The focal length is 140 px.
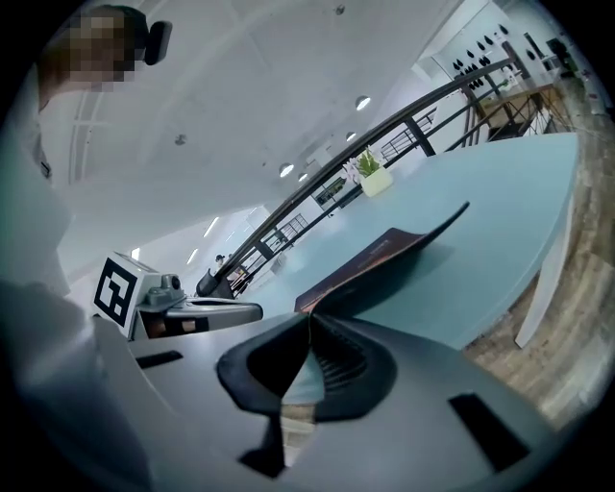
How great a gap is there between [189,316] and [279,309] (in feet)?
0.71

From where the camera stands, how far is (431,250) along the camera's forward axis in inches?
5.51

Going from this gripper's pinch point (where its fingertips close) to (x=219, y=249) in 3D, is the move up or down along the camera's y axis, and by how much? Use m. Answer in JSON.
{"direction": "down", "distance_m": 0.309}

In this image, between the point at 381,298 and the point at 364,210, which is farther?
the point at 364,210

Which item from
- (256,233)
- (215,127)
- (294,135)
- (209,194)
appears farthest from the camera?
(294,135)

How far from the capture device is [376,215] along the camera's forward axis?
1.201 ft

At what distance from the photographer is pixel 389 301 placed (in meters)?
0.14

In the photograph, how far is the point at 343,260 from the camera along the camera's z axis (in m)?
0.30

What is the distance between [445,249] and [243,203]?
4.68 m

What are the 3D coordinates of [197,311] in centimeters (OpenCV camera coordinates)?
(-11.7, 7.2, 11.5)

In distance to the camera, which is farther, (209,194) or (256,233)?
(209,194)

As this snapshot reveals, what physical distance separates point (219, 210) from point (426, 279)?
385.8 centimetres

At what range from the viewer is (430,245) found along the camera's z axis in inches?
5.74

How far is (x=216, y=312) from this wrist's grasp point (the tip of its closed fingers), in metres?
0.09

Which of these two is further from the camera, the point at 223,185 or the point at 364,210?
the point at 223,185

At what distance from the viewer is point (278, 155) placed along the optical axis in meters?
4.61

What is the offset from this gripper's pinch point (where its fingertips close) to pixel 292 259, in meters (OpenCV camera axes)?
(-0.082, 0.030, 0.518)

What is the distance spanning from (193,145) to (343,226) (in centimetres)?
343.4

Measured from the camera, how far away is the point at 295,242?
3.373ft

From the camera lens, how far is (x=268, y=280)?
62.5 cm

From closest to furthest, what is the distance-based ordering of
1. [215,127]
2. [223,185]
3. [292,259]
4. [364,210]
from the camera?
[364,210], [292,259], [215,127], [223,185]

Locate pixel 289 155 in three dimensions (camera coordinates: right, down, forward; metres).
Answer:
(-0.905, -3.339, 5.110)

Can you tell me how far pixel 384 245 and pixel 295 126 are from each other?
519.0 centimetres

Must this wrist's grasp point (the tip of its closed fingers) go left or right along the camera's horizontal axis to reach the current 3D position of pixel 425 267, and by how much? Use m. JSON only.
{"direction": "right", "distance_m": 0.128}

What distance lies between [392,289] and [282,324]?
0.13 metres

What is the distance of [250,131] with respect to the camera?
2898mm

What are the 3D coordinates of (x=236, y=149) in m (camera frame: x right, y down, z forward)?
(-1.936, -2.330, 3.070)
